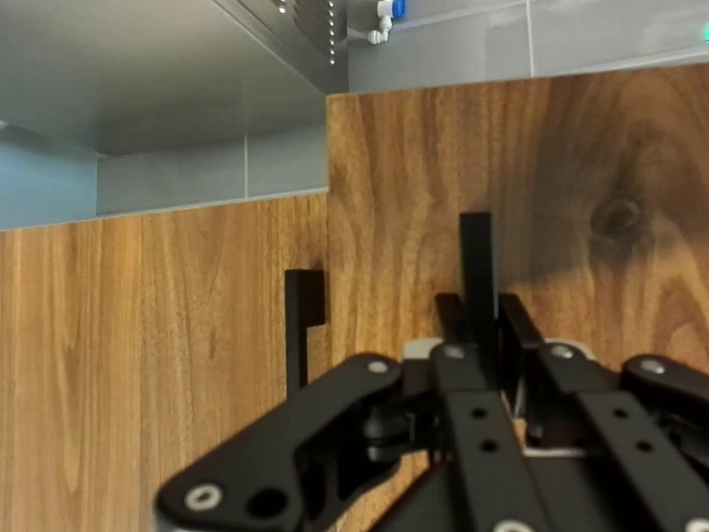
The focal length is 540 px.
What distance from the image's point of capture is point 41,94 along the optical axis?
0.592 m

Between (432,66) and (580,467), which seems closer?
(580,467)

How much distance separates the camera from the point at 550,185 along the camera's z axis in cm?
17.5

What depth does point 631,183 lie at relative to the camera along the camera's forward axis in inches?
6.73

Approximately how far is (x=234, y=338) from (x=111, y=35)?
0.289 metres

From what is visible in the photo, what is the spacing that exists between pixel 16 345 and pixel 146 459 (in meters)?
0.152

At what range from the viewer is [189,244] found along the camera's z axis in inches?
15.72

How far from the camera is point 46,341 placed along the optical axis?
0.437 meters

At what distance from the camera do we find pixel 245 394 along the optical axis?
372 millimetres

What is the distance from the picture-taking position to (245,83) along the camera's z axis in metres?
0.580

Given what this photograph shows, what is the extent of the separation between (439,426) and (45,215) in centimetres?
85.8

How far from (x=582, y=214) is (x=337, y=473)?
0.381 feet

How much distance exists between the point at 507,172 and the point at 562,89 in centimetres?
3.3

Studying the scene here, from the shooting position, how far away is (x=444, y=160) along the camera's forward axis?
181 millimetres

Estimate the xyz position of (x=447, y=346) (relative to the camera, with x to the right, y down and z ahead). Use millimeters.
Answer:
(22, 19, 129)

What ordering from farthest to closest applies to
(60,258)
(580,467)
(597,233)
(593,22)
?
1. (593,22)
2. (60,258)
3. (597,233)
4. (580,467)

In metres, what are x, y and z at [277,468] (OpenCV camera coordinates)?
(-0.013, 0.034, 0.090)

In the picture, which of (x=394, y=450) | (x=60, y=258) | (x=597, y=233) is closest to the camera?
(x=394, y=450)

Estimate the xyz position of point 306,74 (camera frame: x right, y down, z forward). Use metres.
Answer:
(-0.050, -0.202, 0.576)

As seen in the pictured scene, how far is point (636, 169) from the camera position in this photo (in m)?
0.171

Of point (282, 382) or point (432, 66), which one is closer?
point (282, 382)

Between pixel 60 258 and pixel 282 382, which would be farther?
pixel 60 258

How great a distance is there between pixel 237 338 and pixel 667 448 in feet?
1.055
